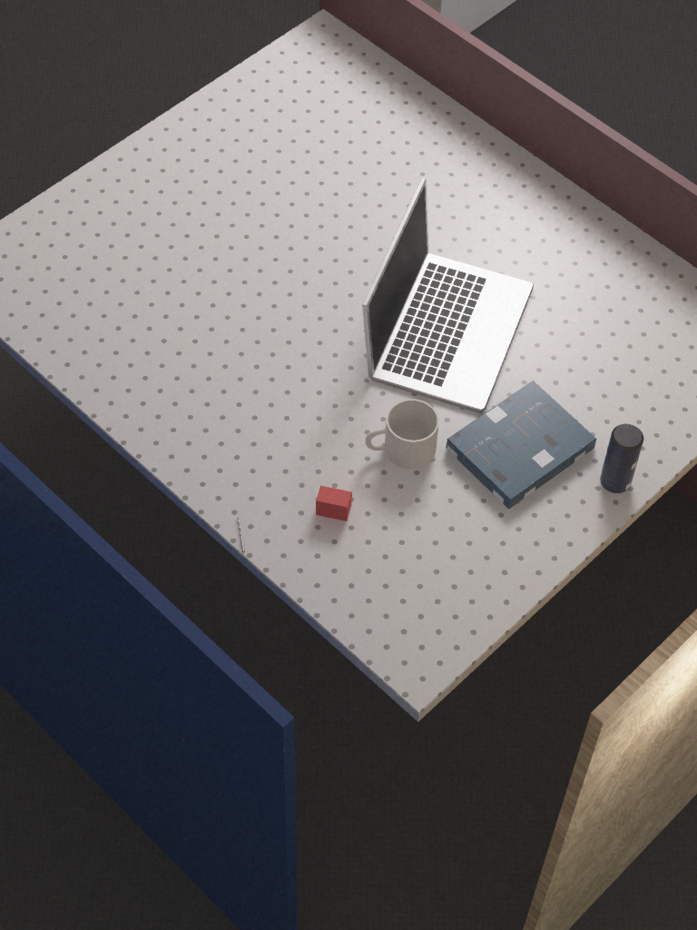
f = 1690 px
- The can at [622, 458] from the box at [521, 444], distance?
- approximately 0.19 metres
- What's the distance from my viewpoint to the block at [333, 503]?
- approximately 2.76 metres
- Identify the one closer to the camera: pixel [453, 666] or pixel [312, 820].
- pixel [453, 666]
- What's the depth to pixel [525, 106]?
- approximately 3.20 metres
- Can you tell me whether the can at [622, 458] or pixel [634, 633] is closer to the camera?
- the can at [622, 458]
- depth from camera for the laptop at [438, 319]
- approximately 3.02 metres
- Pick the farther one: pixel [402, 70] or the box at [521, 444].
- pixel [402, 70]
